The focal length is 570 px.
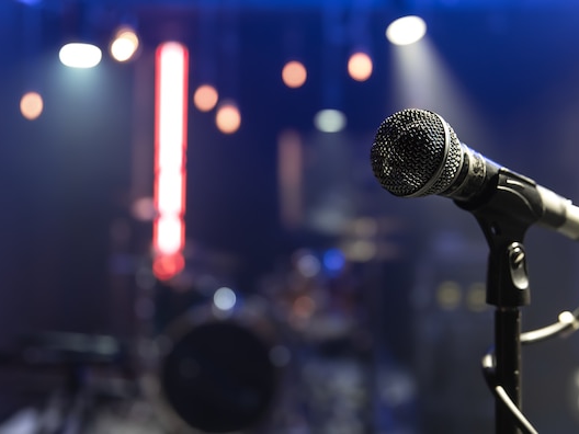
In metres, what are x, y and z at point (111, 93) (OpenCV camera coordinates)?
(-0.91, -0.63, 2.96)

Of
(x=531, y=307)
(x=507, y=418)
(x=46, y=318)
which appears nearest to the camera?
(x=507, y=418)

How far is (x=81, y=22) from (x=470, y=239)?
84.8 inches

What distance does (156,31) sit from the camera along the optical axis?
2.95 metres

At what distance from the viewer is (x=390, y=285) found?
2.94m

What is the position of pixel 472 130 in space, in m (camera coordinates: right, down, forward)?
(0.84, -0.40, 2.63)

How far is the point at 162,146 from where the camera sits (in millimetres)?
2912

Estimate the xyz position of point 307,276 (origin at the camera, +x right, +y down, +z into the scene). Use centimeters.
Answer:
(9, 31, 298)

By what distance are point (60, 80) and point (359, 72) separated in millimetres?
1450

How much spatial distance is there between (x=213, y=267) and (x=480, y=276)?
1345mm

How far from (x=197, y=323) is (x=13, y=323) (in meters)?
0.93

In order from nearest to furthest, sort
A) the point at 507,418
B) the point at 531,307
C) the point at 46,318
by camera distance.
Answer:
the point at 507,418 < the point at 531,307 < the point at 46,318

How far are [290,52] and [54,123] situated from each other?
123 cm

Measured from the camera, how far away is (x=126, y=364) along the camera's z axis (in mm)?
2895

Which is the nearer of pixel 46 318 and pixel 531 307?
pixel 531 307

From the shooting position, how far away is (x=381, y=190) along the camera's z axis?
9.42ft

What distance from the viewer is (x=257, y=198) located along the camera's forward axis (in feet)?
10.3

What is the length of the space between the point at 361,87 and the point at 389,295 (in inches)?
41.8

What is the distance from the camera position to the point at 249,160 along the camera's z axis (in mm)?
3053

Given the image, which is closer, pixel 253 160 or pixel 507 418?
pixel 507 418

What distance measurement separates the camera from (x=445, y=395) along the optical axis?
2792mm

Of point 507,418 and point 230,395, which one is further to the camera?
point 230,395

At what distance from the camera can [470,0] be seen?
2676 millimetres
